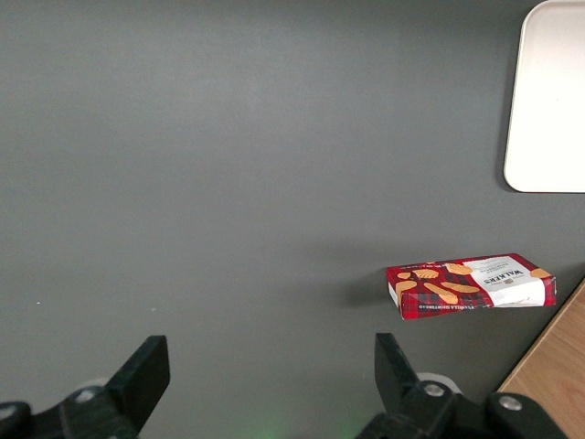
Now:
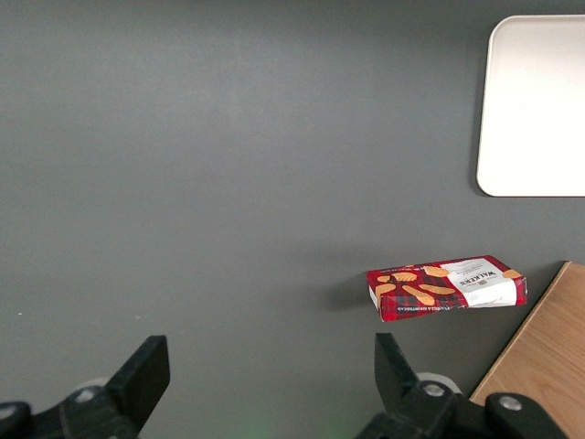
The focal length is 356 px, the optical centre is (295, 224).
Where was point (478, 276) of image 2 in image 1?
[503, 275]
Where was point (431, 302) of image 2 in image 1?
[454, 300]
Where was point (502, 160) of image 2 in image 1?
[531, 154]
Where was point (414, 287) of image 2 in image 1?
[436, 285]
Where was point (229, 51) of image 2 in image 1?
[249, 39]
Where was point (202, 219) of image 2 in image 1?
[219, 211]
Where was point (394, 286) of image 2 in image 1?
[415, 283]
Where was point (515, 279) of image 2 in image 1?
[544, 278]
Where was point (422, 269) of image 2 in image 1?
[444, 266]
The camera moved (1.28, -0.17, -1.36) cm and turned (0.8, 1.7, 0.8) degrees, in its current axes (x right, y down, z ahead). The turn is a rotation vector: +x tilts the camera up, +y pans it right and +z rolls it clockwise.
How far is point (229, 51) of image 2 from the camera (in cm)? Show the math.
Same point in image 1: (249, 39)
Lens distortion: small
Corrected for the turn = (249, 39) rotated by (-0.8, -1.7, -0.8) degrees = (236, 45)
Disparity in x = 236 - 229 = 7 px, too small to triangulate
Depth ~ 53.9 cm
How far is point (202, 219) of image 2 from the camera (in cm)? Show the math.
Same point in image 1: (219, 211)
Lens distortion: small
Corrected for the turn = (219, 211) rotated by (-0.8, -1.7, -0.8) degrees = (208, 217)
Disparity in x = 208 - 202 = 6 px, too small to triangulate
Depth ~ 59.2 cm
